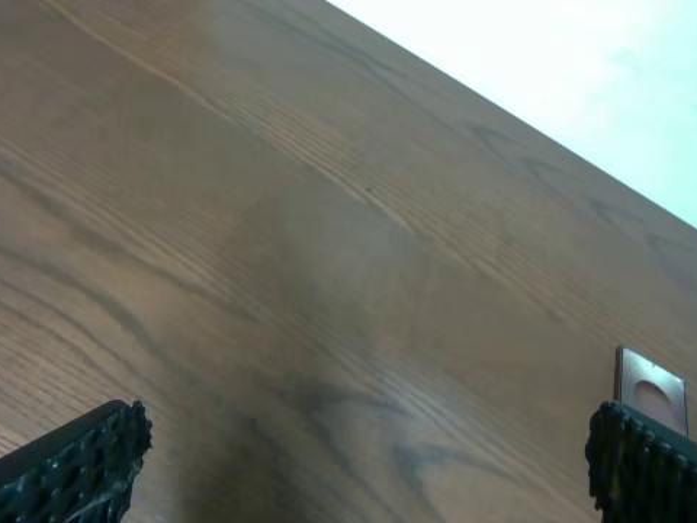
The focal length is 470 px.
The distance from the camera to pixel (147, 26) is 53.9 centimeters.
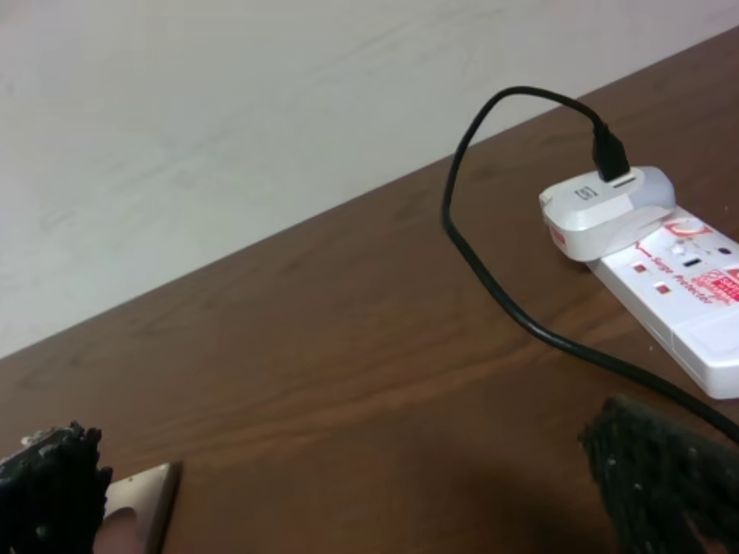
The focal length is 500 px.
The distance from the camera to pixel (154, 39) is 48.8 centimeters.
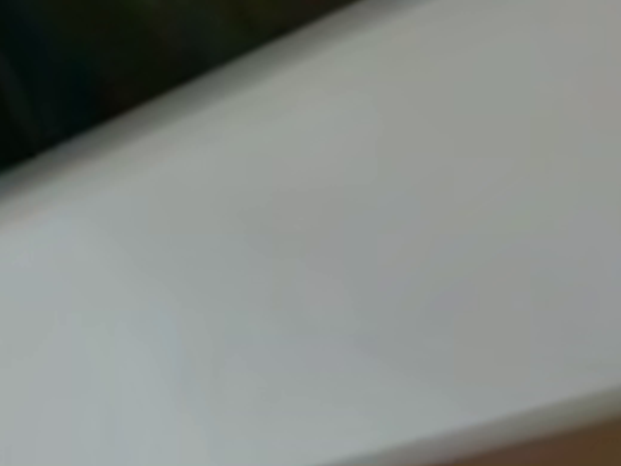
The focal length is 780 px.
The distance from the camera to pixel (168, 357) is 73.1 centimeters.
